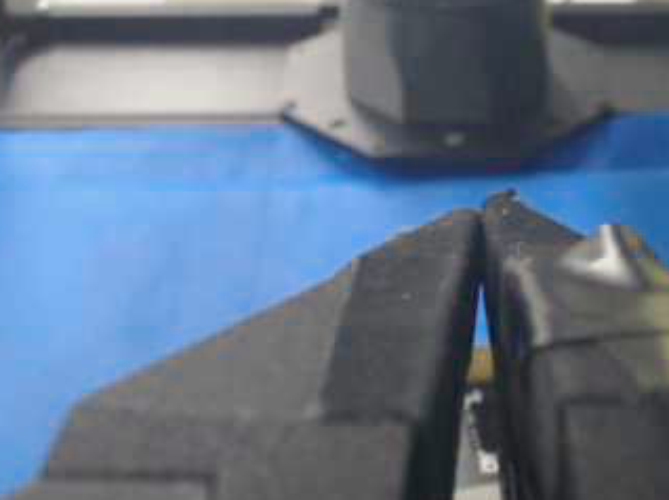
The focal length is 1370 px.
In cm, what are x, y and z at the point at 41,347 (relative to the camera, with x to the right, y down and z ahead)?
(-12.1, 4.0, 58.1)

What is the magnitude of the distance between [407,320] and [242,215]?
562mm

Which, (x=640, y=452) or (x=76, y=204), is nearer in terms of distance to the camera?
(x=640, y=452)

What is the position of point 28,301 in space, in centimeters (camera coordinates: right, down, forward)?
(-13.3, 2.2, 61.1)

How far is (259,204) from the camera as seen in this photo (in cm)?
67.7

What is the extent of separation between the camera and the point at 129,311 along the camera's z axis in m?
0.602

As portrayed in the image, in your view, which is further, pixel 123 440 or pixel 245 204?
pixel 245 204

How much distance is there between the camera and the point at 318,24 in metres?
0.861

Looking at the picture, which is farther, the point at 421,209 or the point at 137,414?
the point at 421,209

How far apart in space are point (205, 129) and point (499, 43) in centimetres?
17.2

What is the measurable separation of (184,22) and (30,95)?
0.378ft

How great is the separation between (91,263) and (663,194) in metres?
0.272

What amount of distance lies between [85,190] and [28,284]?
86 millimetres

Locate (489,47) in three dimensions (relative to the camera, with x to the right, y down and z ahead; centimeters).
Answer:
(7.7, -10.1, 67.4)

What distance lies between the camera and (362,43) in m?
0.701

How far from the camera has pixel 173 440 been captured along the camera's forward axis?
0.280 feet

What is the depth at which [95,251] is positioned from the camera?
646mm

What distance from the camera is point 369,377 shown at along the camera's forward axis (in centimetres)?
9.8

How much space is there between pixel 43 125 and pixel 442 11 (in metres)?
0.235

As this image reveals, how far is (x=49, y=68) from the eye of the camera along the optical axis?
838 mm

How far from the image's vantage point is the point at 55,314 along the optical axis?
0.602m
